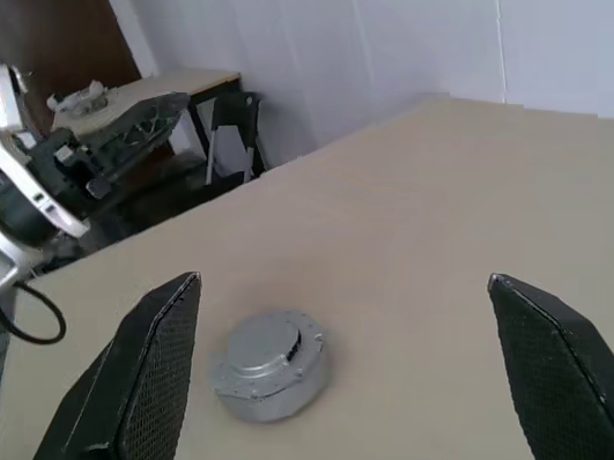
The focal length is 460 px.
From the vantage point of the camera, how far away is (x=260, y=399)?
293mm

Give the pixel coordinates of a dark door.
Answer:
(26, 14)

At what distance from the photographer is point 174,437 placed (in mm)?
79

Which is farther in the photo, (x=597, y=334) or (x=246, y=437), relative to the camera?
(x=246, y=437)

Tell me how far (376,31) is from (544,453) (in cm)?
92.1

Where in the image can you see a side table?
(153,88)

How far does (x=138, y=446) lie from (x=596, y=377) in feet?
0.228

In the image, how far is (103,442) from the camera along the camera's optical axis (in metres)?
0.060

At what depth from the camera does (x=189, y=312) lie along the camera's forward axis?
9.5 centimetres

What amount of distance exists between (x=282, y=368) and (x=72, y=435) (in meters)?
0.244

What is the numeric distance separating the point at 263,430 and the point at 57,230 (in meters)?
0.176

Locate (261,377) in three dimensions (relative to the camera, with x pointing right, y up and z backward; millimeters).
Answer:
(-29, -95, -295)

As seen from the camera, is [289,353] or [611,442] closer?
[611,442]

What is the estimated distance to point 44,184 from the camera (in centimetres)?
25.3

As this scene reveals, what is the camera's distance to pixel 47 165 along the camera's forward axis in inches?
10.03

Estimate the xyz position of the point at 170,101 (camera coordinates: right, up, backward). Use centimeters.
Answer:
(-8.6, 8.1, -28.3)

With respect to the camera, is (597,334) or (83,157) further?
(83,157)

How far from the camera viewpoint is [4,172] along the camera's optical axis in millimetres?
254

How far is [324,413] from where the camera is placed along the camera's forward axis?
28.8cm
